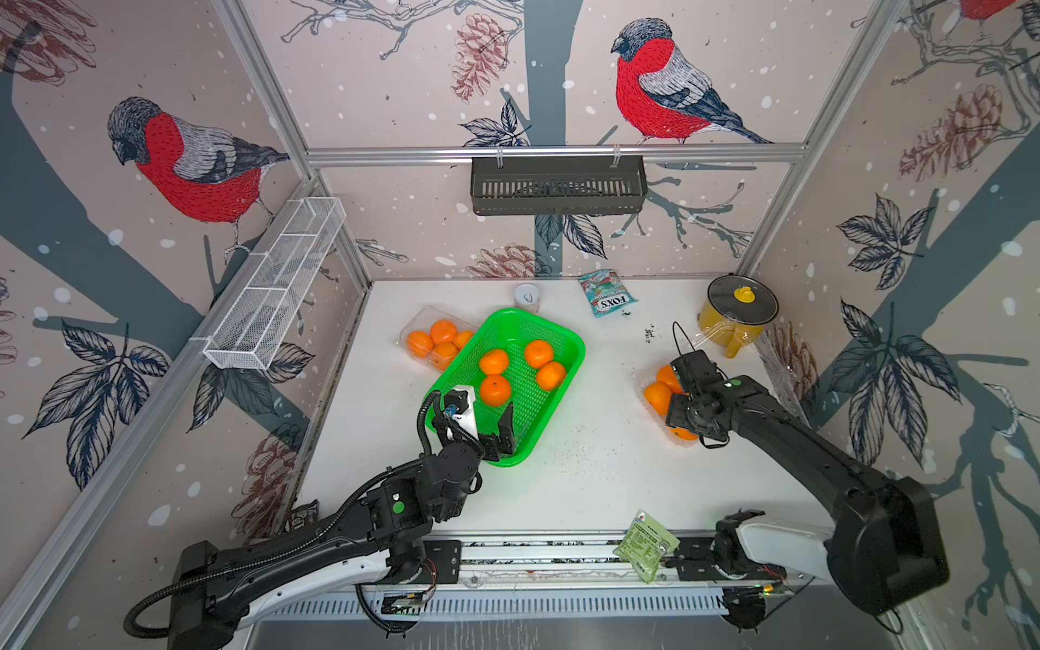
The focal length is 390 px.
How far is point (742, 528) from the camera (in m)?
0.637
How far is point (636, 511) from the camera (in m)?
0.807
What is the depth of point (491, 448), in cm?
64.6
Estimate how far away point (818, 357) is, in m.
0.946
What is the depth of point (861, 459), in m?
0.808
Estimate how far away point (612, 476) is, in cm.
85.2
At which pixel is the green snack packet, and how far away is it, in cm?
(644, 547), 75.4 cm
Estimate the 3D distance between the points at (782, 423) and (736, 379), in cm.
10.5
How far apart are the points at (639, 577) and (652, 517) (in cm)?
11.1
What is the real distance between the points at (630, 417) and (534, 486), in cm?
27.8
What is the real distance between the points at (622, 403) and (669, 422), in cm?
18.9
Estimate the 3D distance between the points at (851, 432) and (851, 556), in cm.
52.6
